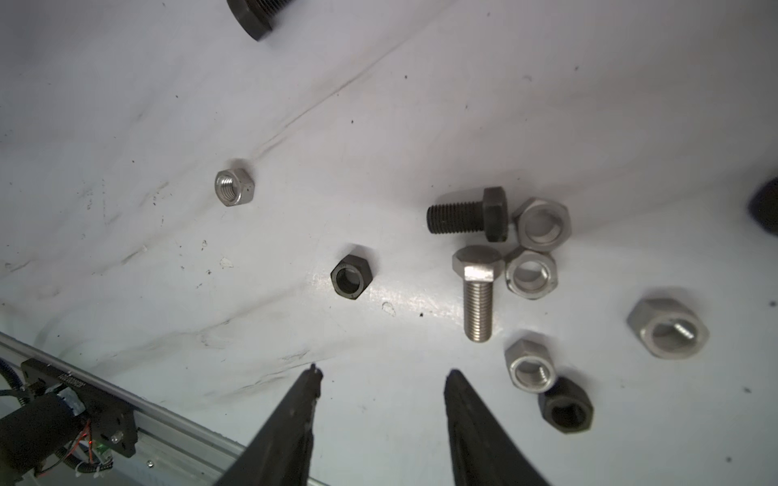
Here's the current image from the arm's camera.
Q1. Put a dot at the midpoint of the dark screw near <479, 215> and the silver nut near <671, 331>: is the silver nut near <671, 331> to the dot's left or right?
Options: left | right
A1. right

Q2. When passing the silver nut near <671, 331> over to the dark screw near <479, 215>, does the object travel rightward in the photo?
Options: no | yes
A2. no

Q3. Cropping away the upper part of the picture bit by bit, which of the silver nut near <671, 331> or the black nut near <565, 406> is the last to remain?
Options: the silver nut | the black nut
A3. the black nut

